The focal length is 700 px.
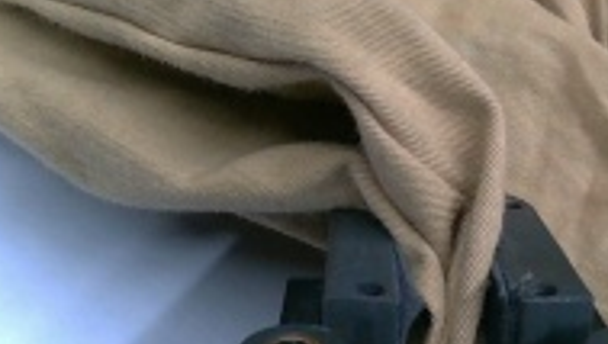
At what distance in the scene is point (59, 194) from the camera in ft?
0.46

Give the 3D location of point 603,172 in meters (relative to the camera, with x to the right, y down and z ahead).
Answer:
(0.051, 0.000, 0.114)

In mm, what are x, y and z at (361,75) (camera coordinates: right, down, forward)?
(8, -12, 89)

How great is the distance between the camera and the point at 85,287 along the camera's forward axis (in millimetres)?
131

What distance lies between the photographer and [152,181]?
0.10 meters

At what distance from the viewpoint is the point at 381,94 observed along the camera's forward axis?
8.9cm

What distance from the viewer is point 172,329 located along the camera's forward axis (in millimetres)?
130

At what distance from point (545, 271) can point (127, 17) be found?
0.06m

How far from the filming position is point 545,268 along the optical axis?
0.265 ft

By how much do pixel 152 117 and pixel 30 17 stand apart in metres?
0.02

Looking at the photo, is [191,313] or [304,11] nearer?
[304,11]

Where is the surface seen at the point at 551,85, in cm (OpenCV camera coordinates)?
(4.4, -1.5, 12.1)

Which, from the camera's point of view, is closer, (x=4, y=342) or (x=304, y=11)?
(x=304, y=11)

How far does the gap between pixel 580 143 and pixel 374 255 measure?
5.2cm

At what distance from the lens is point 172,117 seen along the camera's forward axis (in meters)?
0.10

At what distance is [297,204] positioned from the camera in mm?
96

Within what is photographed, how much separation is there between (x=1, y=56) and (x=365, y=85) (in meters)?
0.05

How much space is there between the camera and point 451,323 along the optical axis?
0.269 ft

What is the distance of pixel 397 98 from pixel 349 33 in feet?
0.03
